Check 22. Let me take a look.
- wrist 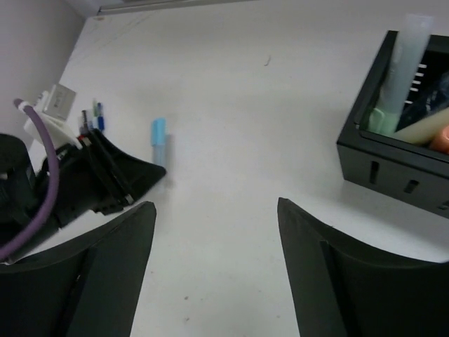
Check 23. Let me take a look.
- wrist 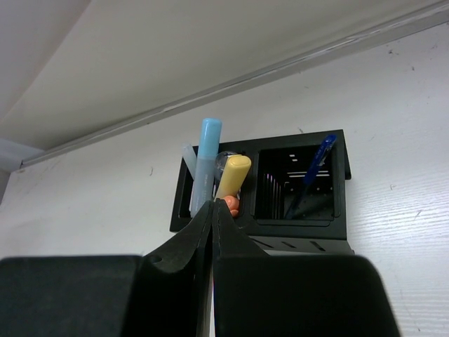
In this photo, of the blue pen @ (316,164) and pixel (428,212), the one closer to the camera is the blue pen @ (316,164).
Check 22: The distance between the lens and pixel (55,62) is 0.713 meters.
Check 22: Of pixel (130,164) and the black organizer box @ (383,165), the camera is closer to the black organizer box @ (383,165).
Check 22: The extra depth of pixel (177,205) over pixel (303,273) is 0.319 meters.
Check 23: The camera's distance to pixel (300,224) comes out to 0.251 meters.
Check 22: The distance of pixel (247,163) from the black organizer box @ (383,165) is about 0.198 meters.
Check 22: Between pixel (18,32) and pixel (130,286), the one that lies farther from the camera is pixel (18,32).
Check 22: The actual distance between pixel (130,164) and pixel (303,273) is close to 0.277 meters.
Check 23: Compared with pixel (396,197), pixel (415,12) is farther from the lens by 0.087 meters.
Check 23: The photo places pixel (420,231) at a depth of 0.315 meters.
